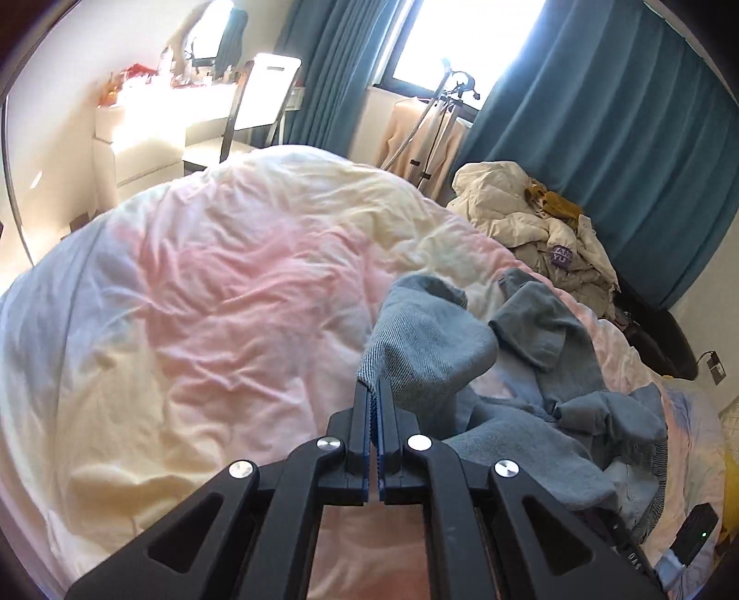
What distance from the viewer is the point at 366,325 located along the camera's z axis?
0.331m

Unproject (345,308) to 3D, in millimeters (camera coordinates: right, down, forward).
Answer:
(-26, -9, 326)

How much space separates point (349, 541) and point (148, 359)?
0.244 meters

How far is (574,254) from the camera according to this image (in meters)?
0.877

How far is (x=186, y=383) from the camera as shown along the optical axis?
214 mm

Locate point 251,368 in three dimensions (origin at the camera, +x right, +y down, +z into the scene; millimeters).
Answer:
(-106, 48, 241)

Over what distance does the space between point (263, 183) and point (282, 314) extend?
283 millimetres

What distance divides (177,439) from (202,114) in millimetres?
1273

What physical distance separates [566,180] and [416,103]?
87.3 cm

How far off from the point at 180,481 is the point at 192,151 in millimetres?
1464

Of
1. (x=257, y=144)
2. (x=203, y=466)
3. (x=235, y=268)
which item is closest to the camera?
(x=203, y=466)

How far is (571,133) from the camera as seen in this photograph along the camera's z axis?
0.929 metres

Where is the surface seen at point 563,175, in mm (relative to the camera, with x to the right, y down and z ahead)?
(1026, -744, 1093)

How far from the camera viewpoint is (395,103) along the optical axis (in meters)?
1.199

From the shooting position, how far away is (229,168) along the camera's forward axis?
17.07 inches

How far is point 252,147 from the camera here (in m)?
1.189

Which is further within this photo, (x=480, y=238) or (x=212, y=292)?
(x=480, y=238)

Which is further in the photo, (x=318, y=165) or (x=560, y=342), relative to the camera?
(x=318, y=165)

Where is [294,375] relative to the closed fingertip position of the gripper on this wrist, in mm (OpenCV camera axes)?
(-68, 21, 125)

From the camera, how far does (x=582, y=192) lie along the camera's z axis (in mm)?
1084

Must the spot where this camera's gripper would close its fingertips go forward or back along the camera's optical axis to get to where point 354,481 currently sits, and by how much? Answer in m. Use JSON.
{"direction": "back", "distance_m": 0.063}

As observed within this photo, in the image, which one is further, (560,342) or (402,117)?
(402,117)

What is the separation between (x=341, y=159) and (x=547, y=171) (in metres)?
1.204

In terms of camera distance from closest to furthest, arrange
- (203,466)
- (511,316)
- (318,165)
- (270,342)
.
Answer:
1. (203,466)
2. (270,342)
3. (511,316)
4. (318,165)

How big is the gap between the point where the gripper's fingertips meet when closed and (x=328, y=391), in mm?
139

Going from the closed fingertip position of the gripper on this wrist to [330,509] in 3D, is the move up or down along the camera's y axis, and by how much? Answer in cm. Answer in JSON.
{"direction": "down", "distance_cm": 12.3}

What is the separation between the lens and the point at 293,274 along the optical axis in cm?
32.3
